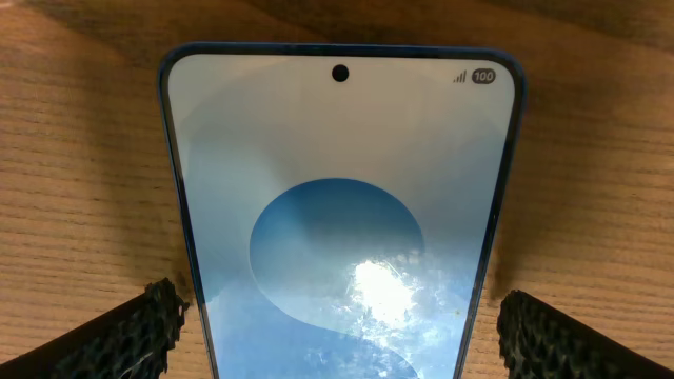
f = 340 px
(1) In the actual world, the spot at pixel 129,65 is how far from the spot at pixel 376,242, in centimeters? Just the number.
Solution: 6.9
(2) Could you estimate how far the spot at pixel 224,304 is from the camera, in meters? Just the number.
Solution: 0.090
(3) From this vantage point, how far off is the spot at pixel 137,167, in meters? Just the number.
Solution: 0.084
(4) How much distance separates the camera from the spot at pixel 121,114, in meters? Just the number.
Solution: 0.079
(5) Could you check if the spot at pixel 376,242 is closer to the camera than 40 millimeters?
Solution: No
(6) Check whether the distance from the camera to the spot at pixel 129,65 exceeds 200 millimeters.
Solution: No
